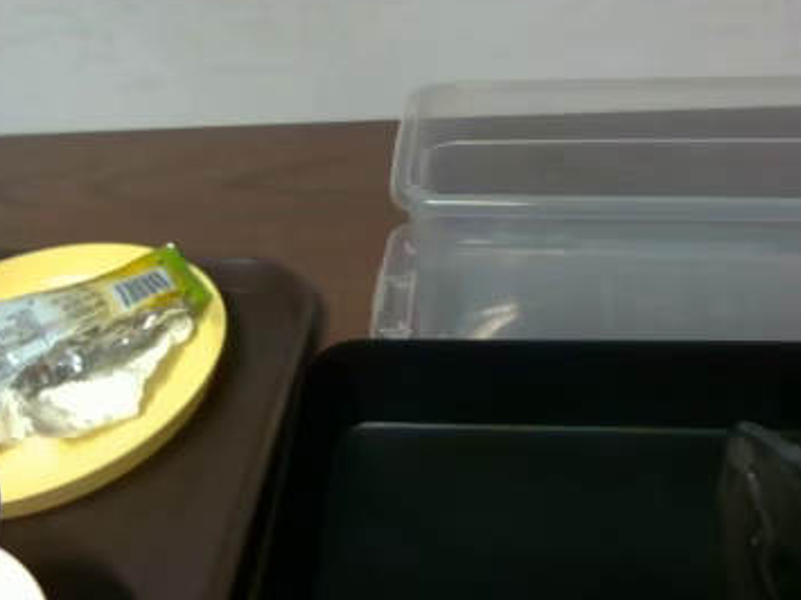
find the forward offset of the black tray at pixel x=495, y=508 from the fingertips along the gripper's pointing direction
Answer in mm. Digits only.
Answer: 138
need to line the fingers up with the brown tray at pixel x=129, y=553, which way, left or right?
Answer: left
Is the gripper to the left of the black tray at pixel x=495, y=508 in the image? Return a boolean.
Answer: True
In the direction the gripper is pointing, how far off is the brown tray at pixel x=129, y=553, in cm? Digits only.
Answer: 12.7
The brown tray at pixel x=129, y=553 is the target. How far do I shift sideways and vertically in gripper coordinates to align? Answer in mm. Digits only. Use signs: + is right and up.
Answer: -81, -156
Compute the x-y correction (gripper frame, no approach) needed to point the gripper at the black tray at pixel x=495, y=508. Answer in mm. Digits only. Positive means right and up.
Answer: 58, -143
